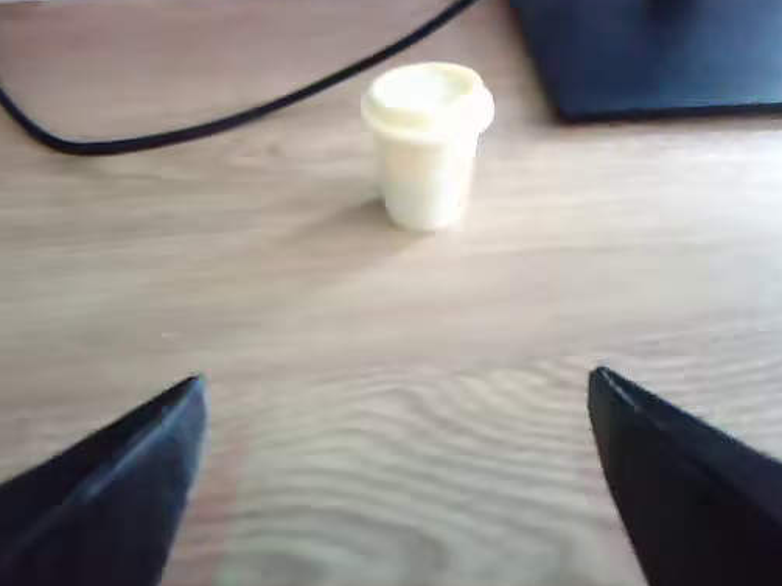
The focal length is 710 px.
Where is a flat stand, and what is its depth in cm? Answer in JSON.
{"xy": [703, 14], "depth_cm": 30.1}
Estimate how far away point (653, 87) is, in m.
0.259
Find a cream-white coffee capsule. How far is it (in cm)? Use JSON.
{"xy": [428, 145], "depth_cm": 18.6}
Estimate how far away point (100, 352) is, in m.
0.183
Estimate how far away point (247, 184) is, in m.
0.237
